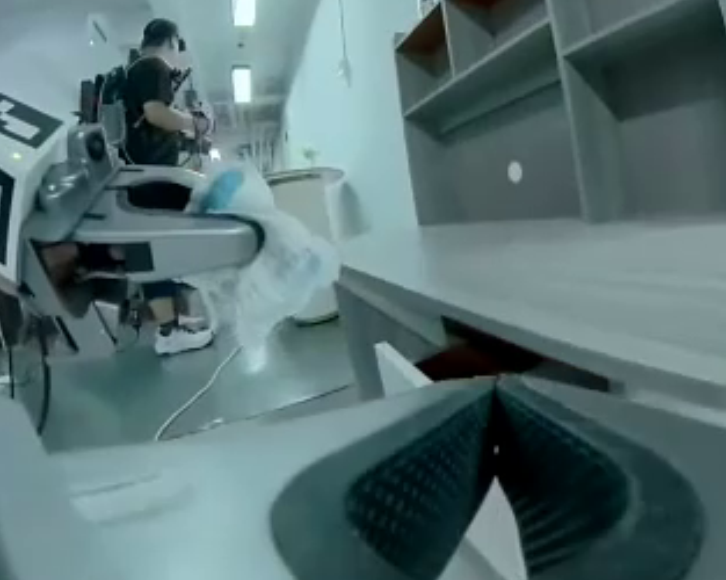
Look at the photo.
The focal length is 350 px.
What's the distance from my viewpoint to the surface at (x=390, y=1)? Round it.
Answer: Its depth is about 111 centimeters.
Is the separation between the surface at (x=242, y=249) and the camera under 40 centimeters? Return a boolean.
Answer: True
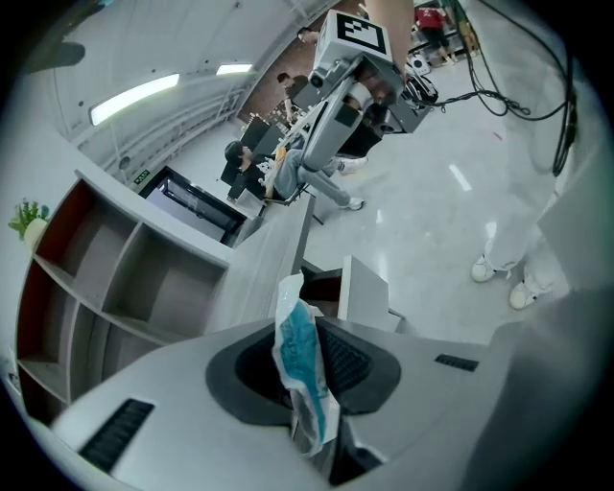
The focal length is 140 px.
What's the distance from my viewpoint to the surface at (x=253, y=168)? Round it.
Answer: Its depth is about 128 centimeters.
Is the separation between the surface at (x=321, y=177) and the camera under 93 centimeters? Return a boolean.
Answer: False
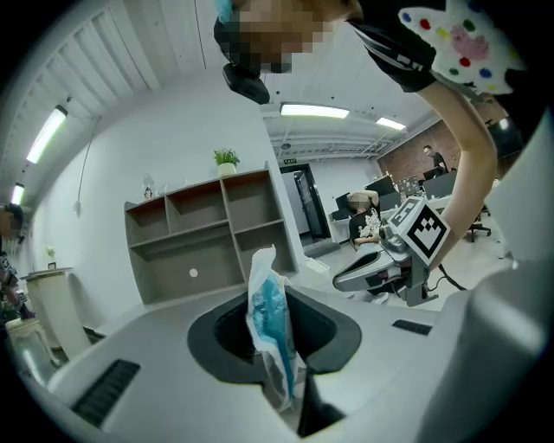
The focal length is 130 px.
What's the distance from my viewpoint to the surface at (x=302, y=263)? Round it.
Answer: Its depth is about 76 centimeters.
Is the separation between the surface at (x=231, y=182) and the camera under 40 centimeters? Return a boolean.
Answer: False
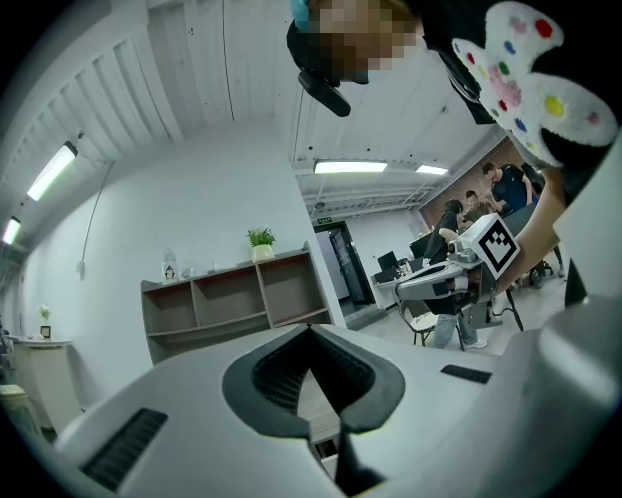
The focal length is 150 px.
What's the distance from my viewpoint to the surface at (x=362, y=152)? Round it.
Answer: Its depth is about 220 centimeters.
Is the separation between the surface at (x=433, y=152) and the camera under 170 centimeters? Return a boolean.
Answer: False
